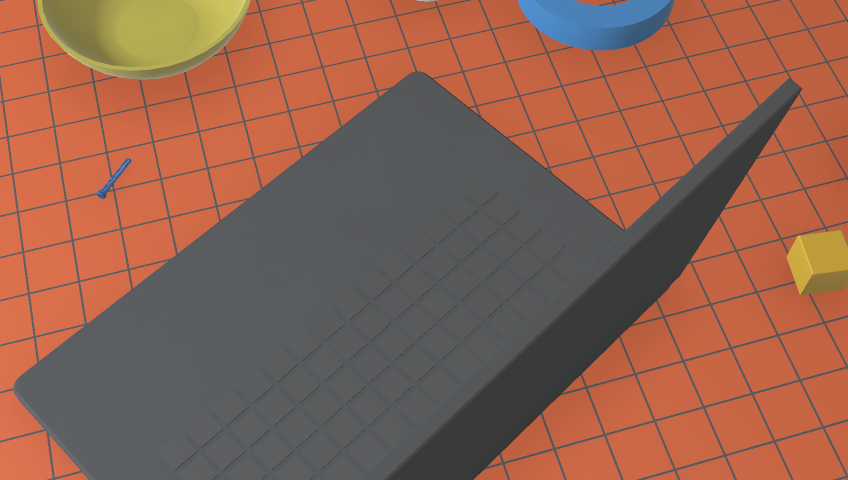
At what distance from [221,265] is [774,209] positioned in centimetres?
35.5

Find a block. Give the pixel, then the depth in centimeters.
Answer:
(819, 262), 71.1 centimeters

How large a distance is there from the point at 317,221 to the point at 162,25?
20.5 cm

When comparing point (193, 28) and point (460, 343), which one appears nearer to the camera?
point (460, 343)

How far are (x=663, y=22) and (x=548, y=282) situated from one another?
23.6cm

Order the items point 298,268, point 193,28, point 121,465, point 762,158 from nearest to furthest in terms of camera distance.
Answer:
point 121,465 → point 298,268 → point 762,158 → point 193,28

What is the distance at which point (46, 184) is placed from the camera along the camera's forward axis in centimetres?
77.1

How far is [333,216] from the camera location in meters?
0.74

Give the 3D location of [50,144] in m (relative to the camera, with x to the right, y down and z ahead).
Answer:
(-0.249, -0.064, 0.787)

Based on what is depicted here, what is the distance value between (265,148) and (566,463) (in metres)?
0.29

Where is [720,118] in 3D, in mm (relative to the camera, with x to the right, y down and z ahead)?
(201, -82, 800)

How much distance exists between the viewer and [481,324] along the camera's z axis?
0.71 metres

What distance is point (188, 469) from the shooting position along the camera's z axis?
658mm

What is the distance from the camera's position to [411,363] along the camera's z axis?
2.270ft

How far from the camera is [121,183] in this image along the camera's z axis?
30.37 inches

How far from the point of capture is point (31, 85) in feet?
2.67

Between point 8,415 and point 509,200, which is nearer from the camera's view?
point 8,415

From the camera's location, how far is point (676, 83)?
0.81m
